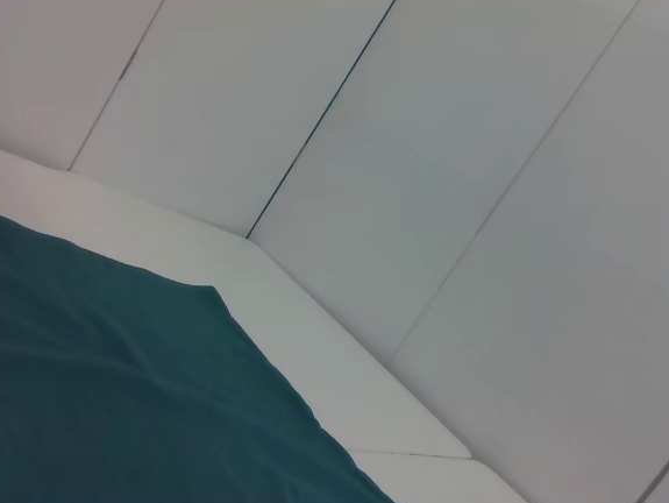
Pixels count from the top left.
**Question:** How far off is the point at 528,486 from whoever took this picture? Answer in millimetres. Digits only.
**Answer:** 896

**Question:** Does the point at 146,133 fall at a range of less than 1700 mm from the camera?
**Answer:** yes

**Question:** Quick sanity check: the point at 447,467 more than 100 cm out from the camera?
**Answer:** no

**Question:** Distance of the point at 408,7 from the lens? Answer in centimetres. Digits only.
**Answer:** 117.2

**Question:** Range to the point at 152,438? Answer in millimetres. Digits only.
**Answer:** 517

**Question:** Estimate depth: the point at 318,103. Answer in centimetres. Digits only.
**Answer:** 121.1

